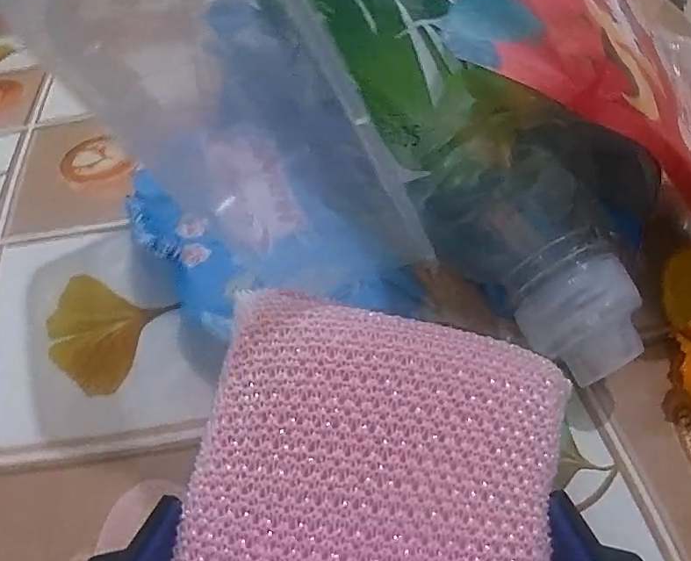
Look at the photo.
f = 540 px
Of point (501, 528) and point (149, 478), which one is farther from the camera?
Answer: Point (149, 478).
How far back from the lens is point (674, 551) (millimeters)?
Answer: 132 millimeters.
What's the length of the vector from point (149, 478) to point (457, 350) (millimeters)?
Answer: 88 millimeters.
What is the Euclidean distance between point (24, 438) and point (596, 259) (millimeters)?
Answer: 179 millimeters.
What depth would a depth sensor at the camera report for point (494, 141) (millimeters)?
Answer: 159 millimeters.
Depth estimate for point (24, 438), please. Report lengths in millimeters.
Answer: 132 millimeters.
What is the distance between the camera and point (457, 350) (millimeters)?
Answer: 128 millimeters.
